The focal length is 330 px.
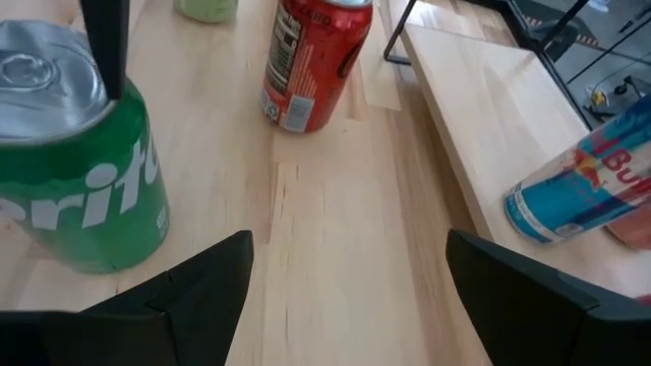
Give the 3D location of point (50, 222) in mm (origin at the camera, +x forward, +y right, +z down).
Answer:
(128, -107, 14)

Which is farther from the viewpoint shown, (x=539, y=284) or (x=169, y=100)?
(x=169, y=100)

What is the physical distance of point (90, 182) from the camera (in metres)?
0.12

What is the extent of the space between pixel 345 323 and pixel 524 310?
16.3 centimetres

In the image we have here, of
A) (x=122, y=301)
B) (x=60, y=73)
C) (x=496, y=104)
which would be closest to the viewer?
(x=122, y=301)

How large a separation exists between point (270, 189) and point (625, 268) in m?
0.28

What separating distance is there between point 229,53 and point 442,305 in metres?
0.30

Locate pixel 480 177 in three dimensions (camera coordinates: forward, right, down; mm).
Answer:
(266, 126, -6)

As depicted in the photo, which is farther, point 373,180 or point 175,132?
point 373,180

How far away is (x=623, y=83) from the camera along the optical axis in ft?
8.13

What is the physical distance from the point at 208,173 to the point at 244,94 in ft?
0.30

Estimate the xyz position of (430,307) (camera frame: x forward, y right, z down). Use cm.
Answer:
(24.2, 7.9, 9.0)

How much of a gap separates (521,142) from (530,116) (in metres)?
0.05

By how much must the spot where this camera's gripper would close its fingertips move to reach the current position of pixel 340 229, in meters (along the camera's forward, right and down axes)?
(0.146, 0.002, 0.015)

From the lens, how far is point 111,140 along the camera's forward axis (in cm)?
11.8

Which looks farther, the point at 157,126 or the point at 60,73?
the point at 157,126

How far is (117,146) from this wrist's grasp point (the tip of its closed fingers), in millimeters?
93

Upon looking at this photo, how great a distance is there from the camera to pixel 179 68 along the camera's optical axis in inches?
11.62

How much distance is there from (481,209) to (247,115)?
206 mm

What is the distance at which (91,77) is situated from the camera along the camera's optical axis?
0.12 m

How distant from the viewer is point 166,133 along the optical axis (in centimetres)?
25.6

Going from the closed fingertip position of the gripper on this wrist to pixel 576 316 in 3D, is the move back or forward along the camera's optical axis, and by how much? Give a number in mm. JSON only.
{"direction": "back", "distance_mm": 50}

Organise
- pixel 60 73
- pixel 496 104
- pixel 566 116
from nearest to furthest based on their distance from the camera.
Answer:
pixel 60 73 → pixel 496 104 → pixel 566 116

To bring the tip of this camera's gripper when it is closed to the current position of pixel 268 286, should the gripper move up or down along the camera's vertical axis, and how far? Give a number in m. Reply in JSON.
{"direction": "down", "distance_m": 0.048}

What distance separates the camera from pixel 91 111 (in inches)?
4.33

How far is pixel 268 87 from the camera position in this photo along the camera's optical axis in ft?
0.87

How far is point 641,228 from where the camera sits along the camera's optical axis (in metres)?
0.26
